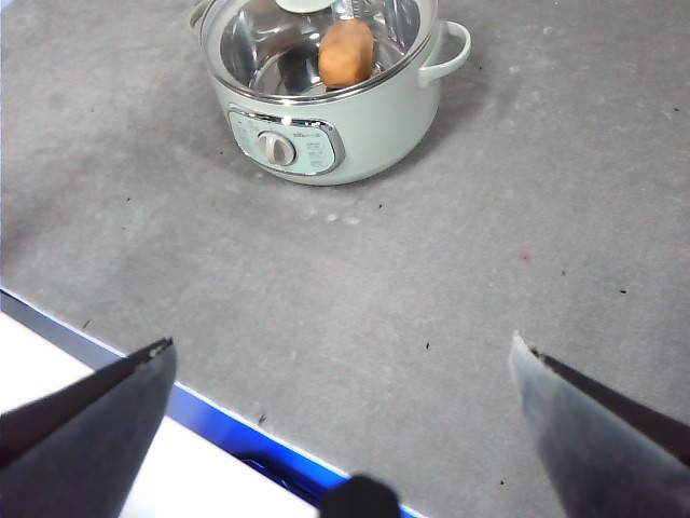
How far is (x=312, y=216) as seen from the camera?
0.532m

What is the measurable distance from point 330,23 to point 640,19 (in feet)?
1.297

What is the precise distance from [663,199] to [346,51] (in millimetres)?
354

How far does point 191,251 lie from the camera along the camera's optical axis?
1.730ft

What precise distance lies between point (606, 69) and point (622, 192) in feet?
0.596

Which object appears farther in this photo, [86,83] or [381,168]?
[86,83]

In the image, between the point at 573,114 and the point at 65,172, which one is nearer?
the point at 573,114

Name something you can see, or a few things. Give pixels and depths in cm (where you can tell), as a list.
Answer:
- worktop [453,271]: 47.8 cm
- potato [345,52]: 50.9 cm
- blue strip [217,414]

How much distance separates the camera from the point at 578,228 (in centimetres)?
48.3

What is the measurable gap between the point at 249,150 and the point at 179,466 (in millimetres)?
310

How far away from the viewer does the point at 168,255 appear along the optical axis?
20.79 inches

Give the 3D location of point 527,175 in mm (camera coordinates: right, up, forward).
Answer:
(186, 88, 522)

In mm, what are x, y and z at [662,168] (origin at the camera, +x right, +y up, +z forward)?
(319, 91, 505)

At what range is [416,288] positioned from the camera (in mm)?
473

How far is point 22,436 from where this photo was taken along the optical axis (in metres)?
0.078

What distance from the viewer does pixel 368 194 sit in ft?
1.760

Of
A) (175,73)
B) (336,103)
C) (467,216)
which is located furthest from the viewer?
(175,73)

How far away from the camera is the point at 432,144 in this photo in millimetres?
561
